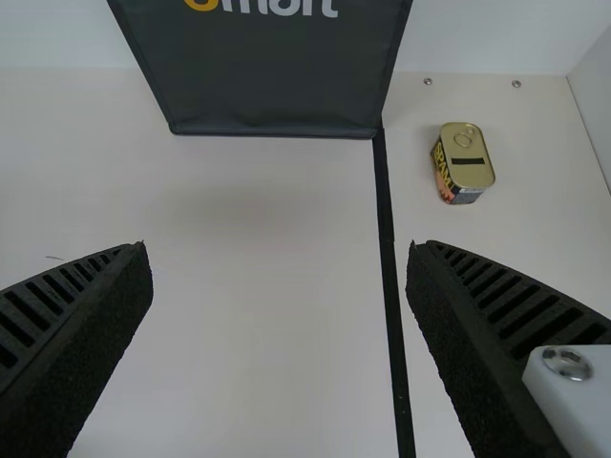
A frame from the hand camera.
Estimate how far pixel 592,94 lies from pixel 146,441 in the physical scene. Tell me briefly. Just about 725 millimeters.
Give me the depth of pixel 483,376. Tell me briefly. Somewhere near 68 millimeters.
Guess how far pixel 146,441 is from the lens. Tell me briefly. It's about 371 millimeters away.
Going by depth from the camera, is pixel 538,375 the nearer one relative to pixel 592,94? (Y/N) Y
